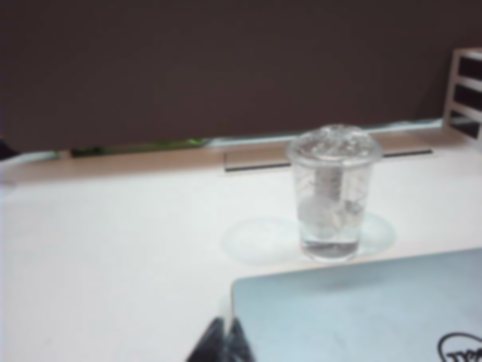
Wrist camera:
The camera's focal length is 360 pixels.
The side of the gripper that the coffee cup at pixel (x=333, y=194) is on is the right.
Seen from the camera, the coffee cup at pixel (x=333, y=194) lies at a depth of 34.1 cm.
